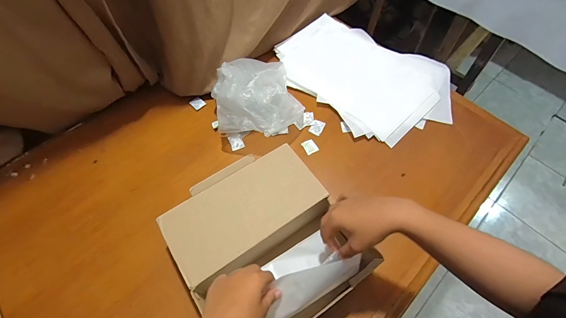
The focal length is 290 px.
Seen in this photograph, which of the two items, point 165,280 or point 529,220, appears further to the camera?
point 529,220

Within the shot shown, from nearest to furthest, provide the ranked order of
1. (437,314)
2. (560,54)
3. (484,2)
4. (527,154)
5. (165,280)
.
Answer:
1. (165,280)
2. (560,54)
3. (484,2)
4. (437,314)
5. (527,154)

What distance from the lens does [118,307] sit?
0.53 metres

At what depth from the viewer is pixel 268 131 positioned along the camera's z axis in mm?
612

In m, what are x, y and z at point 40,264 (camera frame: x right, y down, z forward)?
(-0.441, 0.194, 0.560)

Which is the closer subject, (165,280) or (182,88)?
(165,280)

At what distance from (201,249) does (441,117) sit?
621mm

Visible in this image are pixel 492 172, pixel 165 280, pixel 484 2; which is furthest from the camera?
pixel 484 2

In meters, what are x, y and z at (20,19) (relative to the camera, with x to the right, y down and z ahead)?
(-0.406, -0.217, 0.483)

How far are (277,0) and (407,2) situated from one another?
3.570ft

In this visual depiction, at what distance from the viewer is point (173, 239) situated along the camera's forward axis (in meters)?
0.48

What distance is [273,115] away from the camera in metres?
0.61

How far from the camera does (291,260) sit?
513 millimetres

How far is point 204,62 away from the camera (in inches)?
26.64

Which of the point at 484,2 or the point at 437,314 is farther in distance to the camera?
the point at 437,314

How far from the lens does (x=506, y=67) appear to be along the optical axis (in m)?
1.70

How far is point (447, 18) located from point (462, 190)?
1.04m

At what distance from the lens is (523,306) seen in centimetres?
31.0

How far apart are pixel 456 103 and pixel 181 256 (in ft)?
2.35

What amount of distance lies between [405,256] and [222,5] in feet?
2.04

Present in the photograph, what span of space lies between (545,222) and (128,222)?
5.600ft

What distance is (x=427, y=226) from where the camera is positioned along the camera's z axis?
33.8 cm

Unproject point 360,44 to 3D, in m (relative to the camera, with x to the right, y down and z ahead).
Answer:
(0.221, -0.326, 0.829)
